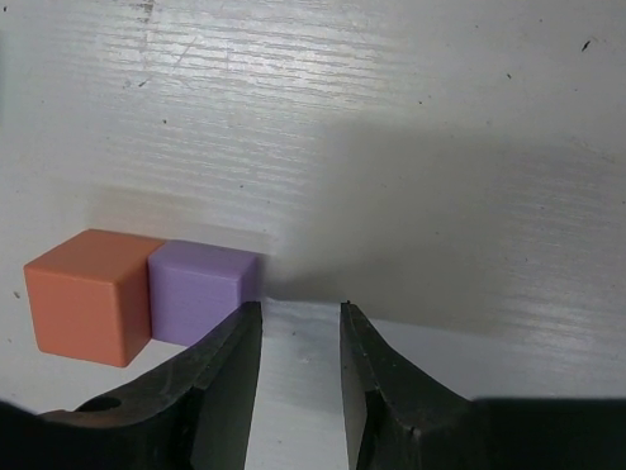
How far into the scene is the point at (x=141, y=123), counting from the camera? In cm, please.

14.6 centimetres.

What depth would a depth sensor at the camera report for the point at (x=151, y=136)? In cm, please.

It's roughly 14.7 centimetres from the lens.

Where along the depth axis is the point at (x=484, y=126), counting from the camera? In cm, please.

12.6 centimetres.

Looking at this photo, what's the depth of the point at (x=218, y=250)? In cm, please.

Somewhere near 15.4 centimetres.

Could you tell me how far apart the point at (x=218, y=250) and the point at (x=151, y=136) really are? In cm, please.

3.9 centimetres or so.

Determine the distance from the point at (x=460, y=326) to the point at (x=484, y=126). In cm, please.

roughly 5.9 centimetres

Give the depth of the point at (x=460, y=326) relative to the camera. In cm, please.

14.7 centimetres from the camera.

